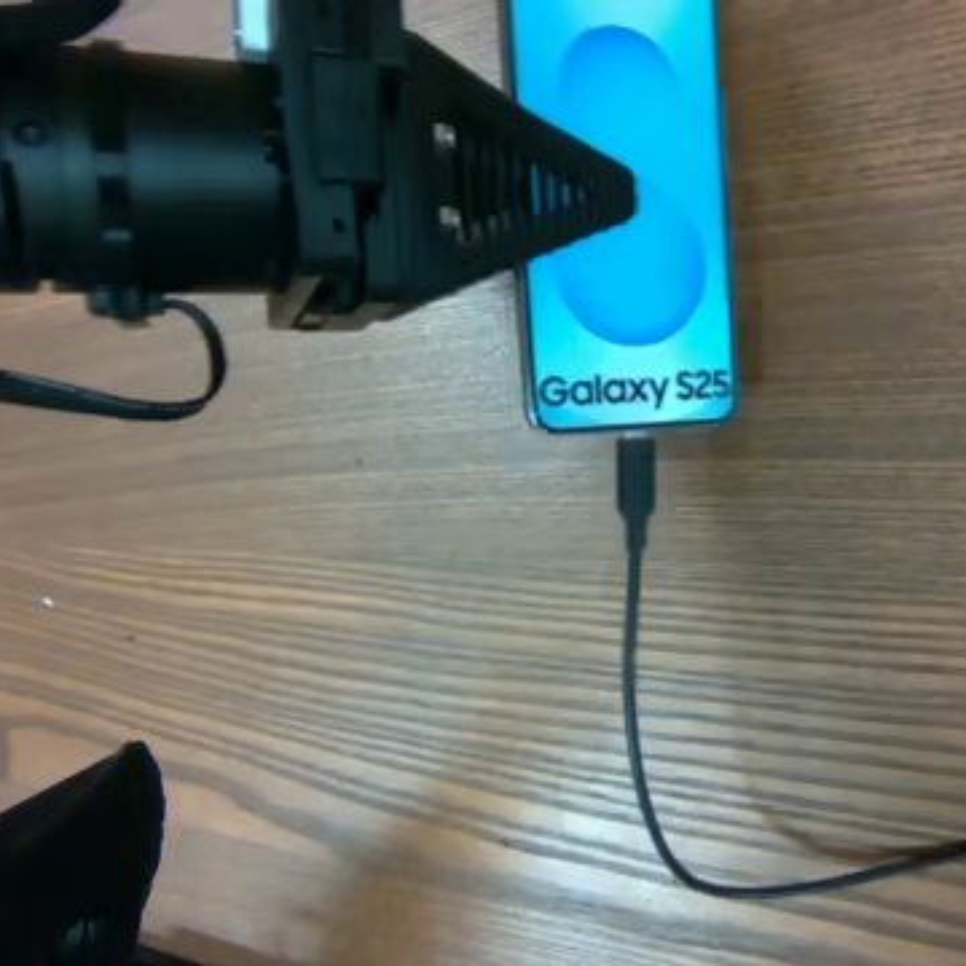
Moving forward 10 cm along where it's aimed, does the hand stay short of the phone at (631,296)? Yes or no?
Yes.

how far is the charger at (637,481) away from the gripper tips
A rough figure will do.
22 cm.

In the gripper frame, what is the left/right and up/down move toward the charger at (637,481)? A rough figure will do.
Right 2 cm / down 6 cm.

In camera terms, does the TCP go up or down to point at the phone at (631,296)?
Up.

